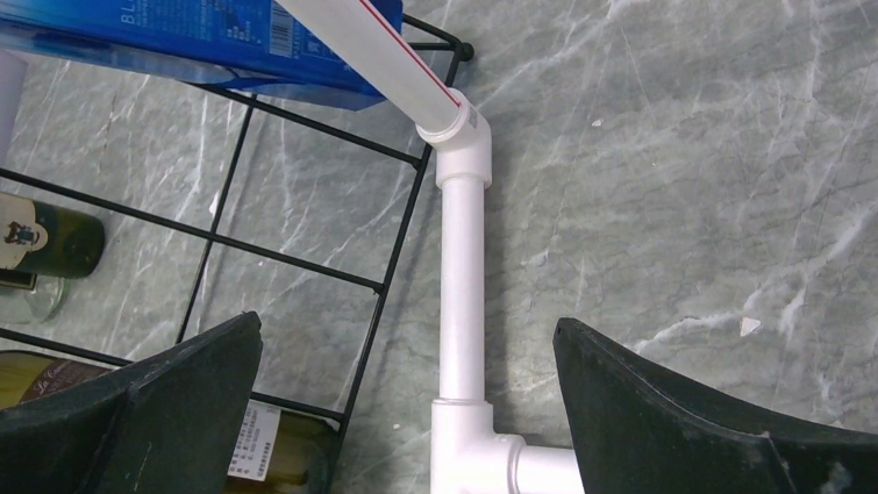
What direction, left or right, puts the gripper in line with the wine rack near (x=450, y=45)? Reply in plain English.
To center on the wine rack near (x=450, y=45), the arm must translate right.
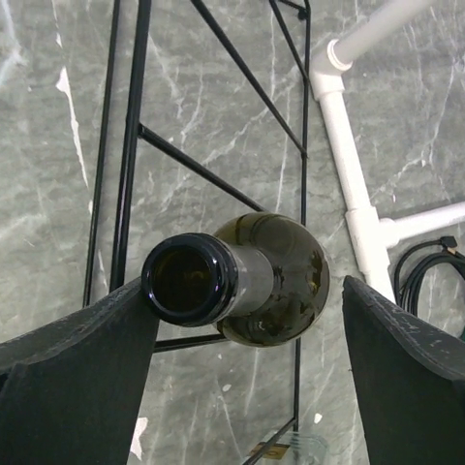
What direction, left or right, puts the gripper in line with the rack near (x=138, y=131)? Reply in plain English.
To center on the rack near (x=138, y=131), the arm must translate left.
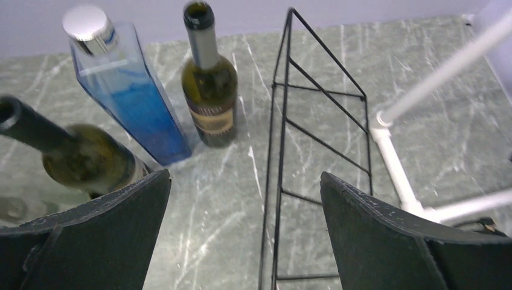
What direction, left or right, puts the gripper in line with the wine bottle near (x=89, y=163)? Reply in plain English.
To center on the wine bottle near (x=89, y=163), the arm must translate left.
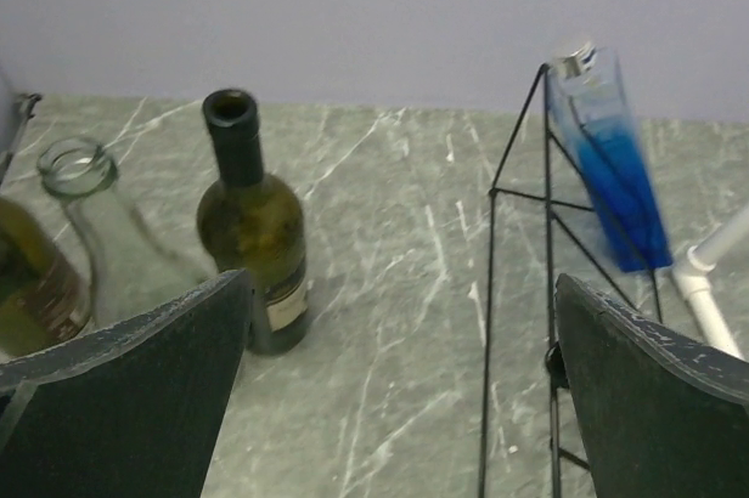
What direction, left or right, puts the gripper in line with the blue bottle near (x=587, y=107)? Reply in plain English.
To center on the blue bottle near (x=587, y=107), the arm must translate right.
